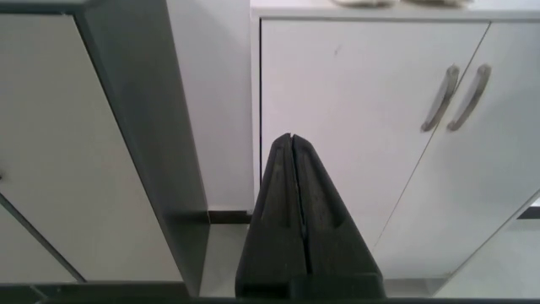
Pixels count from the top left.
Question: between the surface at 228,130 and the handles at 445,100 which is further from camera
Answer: Comparing the handles at 445,100 and the surface at 228,130, the more distant object is the surface at 228,130.

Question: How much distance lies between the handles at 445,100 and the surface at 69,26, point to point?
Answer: A string stretched from the handles at 445,100 to the surface at 69,26 would measure 0.468 metres.

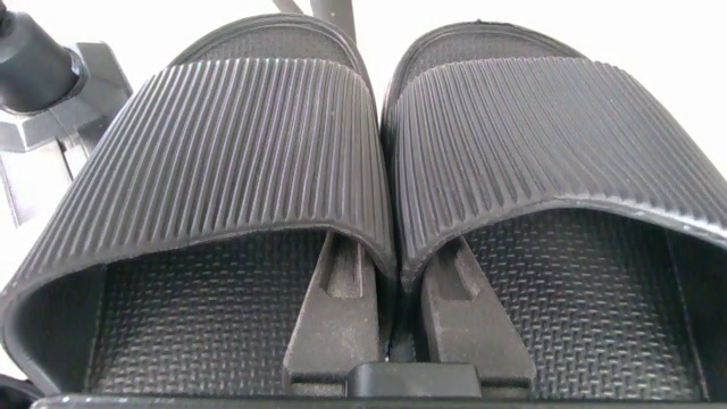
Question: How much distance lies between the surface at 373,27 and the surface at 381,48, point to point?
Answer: A string stretched from the surface at 373,27 to the surface at 381,48 would measure 0.026 metres.

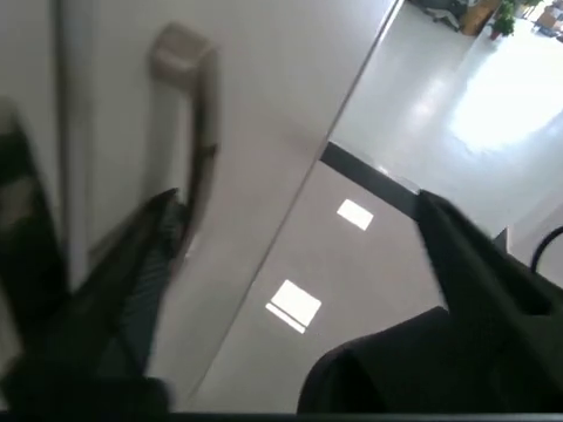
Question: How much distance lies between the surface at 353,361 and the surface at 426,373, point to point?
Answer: A string stretched from the surface at 353,361 to the surface at 426,373 would measure 0.057 metres.

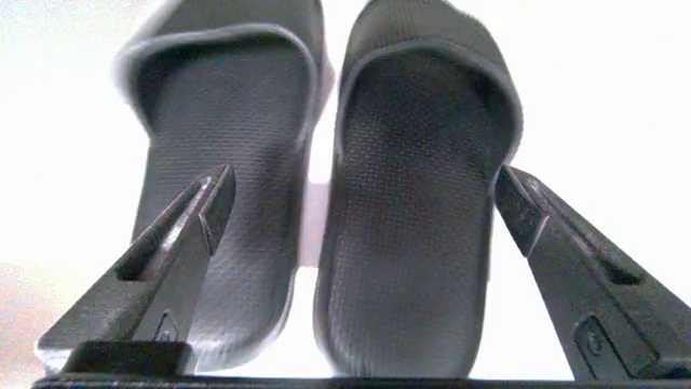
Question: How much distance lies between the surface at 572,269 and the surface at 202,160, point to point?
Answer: A string stretched from the surface at 572,269 to the surface at 202,160 would measure 0.139 metres.

